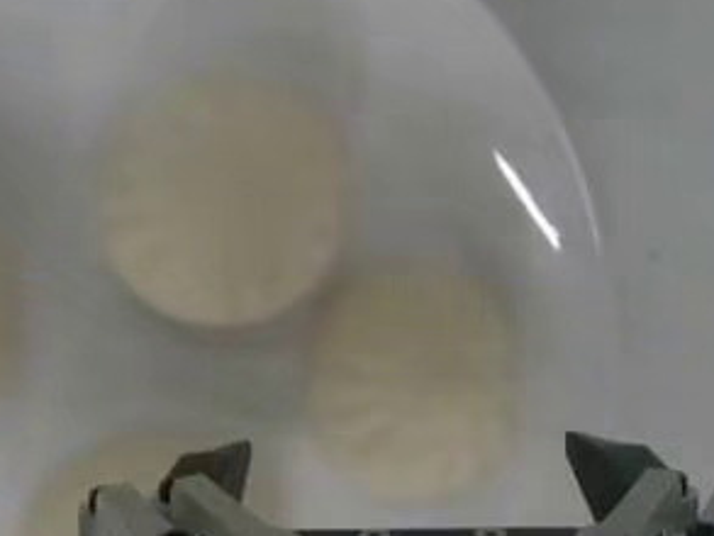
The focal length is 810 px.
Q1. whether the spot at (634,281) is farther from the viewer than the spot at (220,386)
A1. Yes.

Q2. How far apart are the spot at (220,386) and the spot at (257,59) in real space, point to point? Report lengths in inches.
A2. Around 4.2 inches.

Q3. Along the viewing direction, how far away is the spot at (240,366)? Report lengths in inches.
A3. Its depth is about 10.4 inches.

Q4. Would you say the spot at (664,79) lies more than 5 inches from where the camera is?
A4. Yes.

